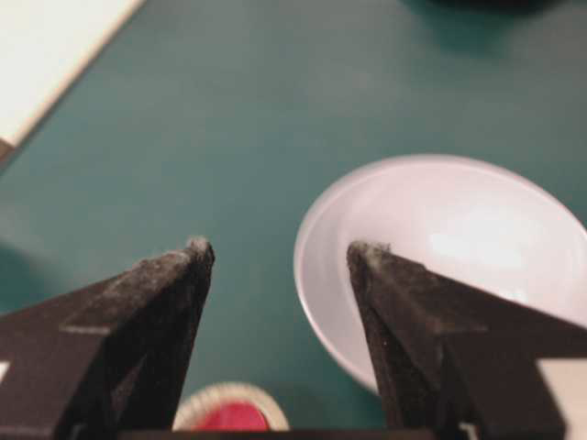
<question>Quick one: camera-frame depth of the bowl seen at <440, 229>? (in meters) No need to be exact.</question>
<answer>0.36 m.</answer>
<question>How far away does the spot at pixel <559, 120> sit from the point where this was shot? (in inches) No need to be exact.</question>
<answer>19 in.</answer>
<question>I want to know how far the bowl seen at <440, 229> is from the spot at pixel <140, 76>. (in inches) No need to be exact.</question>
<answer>12 in.</answer>
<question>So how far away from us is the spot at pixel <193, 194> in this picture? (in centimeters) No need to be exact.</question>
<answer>42 cm.</answer>
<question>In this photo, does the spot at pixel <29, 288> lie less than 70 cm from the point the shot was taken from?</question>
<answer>Yes.</answer>
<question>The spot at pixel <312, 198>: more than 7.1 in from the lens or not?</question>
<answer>Yes.</answer>
